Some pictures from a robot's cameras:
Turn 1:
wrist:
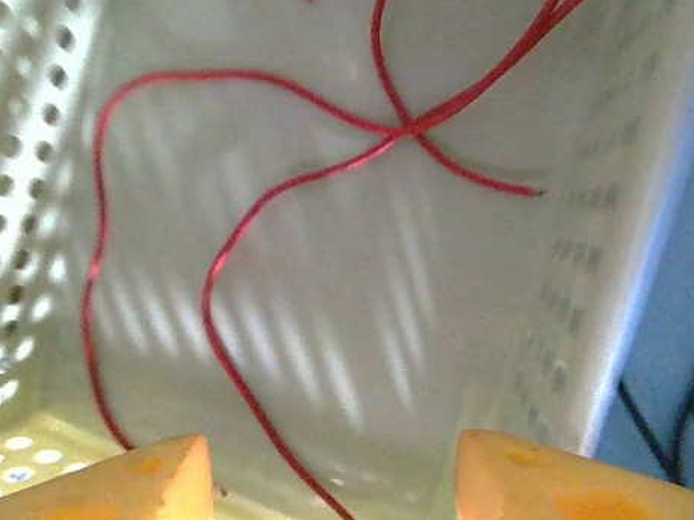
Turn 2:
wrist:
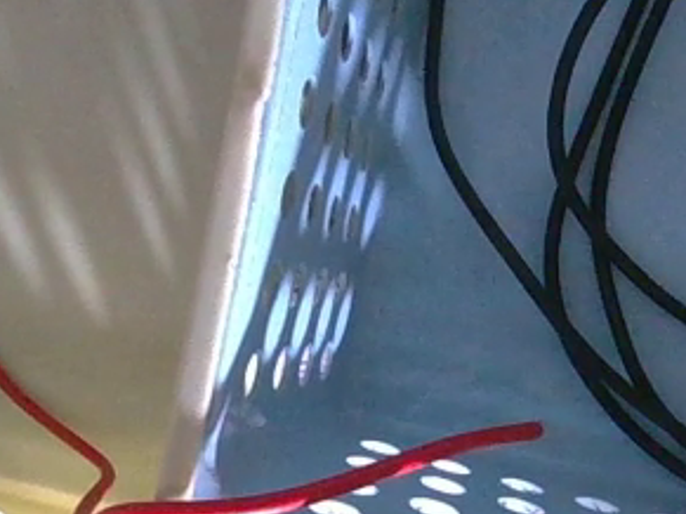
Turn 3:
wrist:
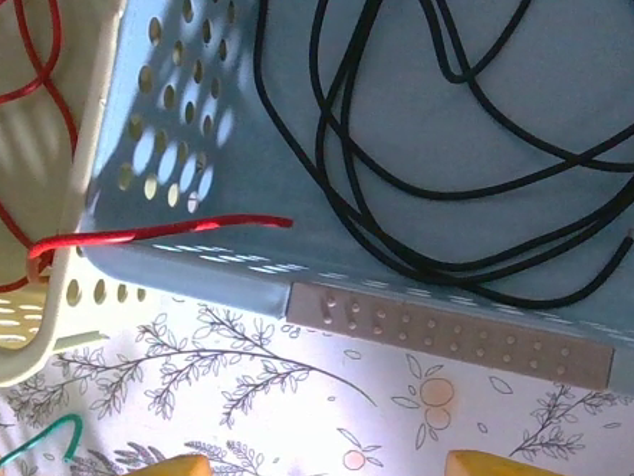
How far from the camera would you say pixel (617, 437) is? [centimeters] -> Roughly 20.2 cm.
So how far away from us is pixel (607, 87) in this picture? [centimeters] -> About 21.1 cm from the camera.
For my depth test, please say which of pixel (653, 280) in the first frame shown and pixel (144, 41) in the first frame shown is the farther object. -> The more distant is pixel (144, 41) in the first frame shown.
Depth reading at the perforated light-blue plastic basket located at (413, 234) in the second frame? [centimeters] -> The perforated light-blue plastic basket located at (413, 234) in the second frame sits about 21.1 cm away.
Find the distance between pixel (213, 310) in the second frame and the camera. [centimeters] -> Somewhere near 13.5 cm.
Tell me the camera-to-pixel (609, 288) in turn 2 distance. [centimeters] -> It's roughly 20.0 cm from the lens.
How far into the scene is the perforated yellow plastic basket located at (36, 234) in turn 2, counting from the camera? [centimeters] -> Depth: 22.8 cm.
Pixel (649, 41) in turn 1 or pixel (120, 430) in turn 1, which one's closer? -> The closer one is pixel (649, 41) in turn 1.
